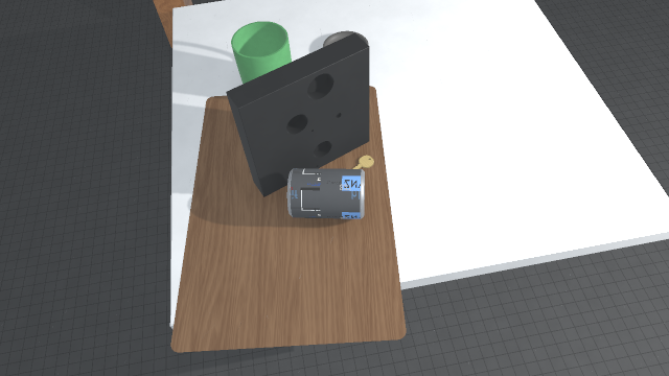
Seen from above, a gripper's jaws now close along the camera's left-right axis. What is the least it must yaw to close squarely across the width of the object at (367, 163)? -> roughly 58 deg
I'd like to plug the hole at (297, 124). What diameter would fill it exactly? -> roughly 4cm
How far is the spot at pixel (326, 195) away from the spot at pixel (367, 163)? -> roughly 14cm
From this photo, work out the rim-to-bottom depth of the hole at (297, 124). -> roughly 2cm
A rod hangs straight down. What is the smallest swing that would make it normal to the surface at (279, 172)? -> roughly 90 deg
